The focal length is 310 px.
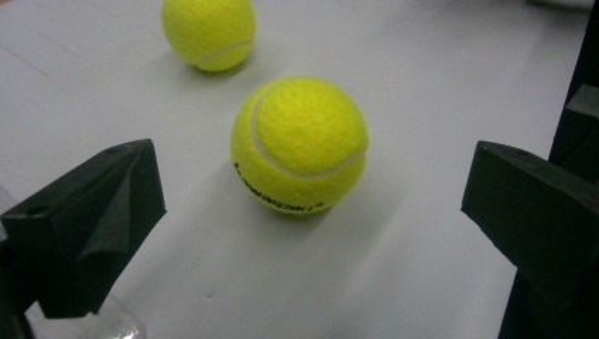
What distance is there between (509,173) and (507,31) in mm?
270

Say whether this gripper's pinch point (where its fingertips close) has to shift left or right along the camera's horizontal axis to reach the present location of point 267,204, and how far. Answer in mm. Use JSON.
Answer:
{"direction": "left", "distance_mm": 20}

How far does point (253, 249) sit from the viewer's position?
0.155 meters

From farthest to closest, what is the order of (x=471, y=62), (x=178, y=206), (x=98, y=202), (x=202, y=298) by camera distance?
(x=471, y=62)
(x=178, y=206)
(x=202, y=298)
(x=98, y=202)

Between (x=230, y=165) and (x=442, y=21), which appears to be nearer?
(x=230, y=165)

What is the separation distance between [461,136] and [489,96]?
0.050m

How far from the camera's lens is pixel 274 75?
24.0 cm

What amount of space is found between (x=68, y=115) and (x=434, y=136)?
0.253m

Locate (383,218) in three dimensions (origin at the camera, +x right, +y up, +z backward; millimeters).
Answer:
(45, -26, -164)

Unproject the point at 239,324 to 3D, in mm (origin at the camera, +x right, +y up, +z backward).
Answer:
(-26, -68, -134)

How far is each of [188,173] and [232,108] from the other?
0.060 metres

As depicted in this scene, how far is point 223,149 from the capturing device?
195mm

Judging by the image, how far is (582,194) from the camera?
6.1 centimetres

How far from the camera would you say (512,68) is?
0.241 meters

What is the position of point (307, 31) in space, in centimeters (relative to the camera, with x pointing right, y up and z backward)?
(0.7, 12.6, -27.8)

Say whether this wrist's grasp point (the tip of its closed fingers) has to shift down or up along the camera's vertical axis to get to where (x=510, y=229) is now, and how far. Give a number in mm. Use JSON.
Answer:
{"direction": "down", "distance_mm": 19}

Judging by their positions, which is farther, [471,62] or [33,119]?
[471,62]

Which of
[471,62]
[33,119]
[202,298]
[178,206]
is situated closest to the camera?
[202,298]

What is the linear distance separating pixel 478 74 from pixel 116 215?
261 mm

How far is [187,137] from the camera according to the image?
0.201 m

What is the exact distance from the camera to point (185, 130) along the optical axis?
206 millimetres

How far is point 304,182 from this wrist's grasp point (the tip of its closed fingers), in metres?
0.021

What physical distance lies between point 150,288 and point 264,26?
0.789 feet

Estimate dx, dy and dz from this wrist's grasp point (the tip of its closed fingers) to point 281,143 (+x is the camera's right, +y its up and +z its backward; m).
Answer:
(-0.012, 0.006, -0.014)

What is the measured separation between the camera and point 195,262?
151mm

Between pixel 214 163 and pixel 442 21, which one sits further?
pixel 442 21

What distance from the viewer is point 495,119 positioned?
20.7cm
